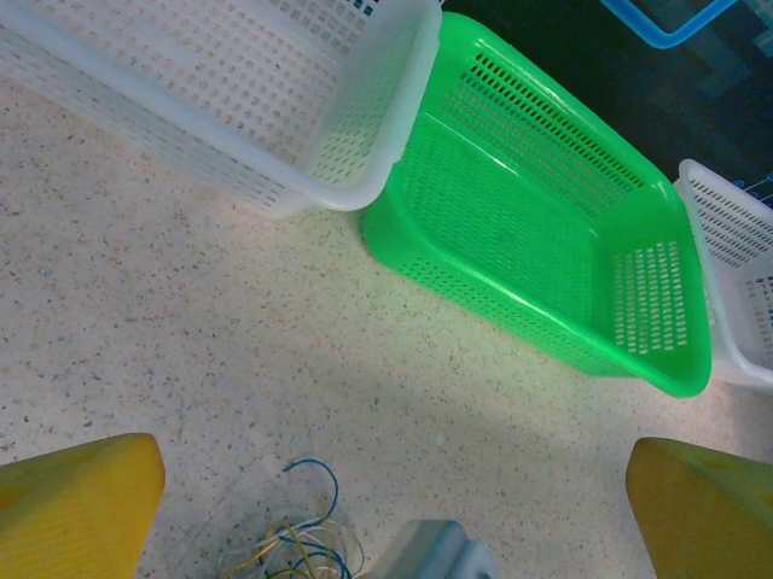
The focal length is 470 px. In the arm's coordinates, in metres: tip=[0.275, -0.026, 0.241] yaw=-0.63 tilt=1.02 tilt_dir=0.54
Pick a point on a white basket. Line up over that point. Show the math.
White basket: pixel (240, 109)
Going straight down, the gripper lands at: (183, 487)
Error right in the picture ≈ -0.008 m, after correcting for the viewing angle (in raw pixels, the point is right of the landing spot)
Error up in the picture ≈ 0.280 m
Picture right, in the arm's axes = (cos(yaw), sin(yaw)) = (cos(-0.63), sin(-0.63)) = (0.808, -0.589)
Picture up, in the arm's axes = (-sin(yaw), cos(yaw)) = (0.589, 0.808)
Move = error right * picture right + error up * picture up = -0.008 * (0.808, -0.589) + 0.280 * (0.589, 0.808) = (0.158, 0.231) m
Target = tip + move = (0.275, -0.026) + (0.158, 0.231) = (0.433, 0.205) m
Distance to move = sqrt(0.158^2 + 0.231^2) = 0.280 m
Lined up already (within 0.02 m)? 0.280 >= 0.02, so no
